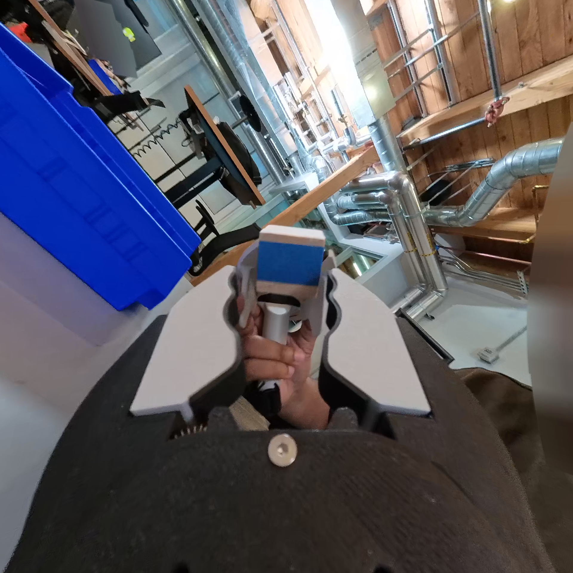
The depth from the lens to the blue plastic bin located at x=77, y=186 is 9 inches.
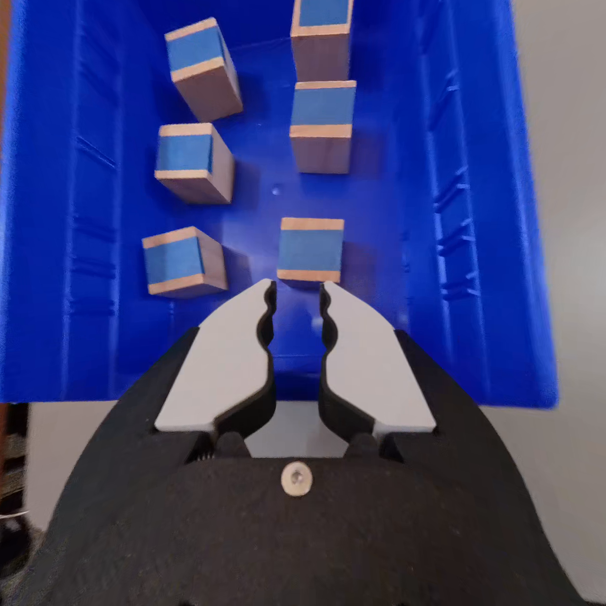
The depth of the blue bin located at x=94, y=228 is 6 inches.
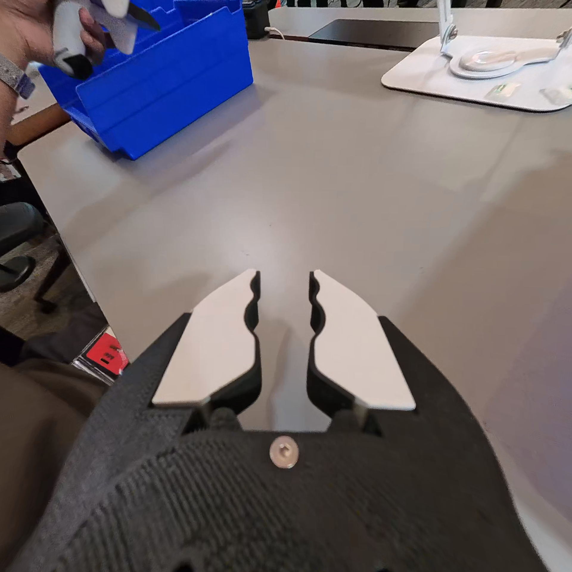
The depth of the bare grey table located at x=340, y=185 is 10 inches.
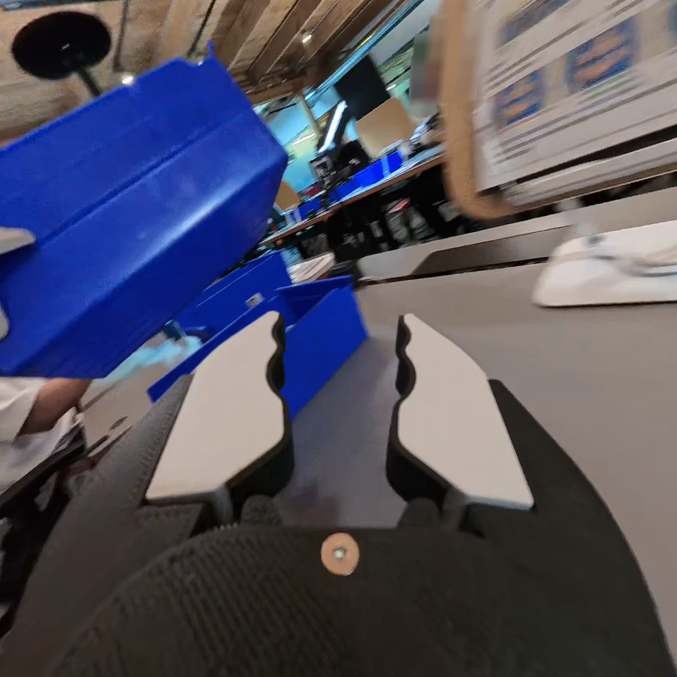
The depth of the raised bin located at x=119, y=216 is 9 inches.
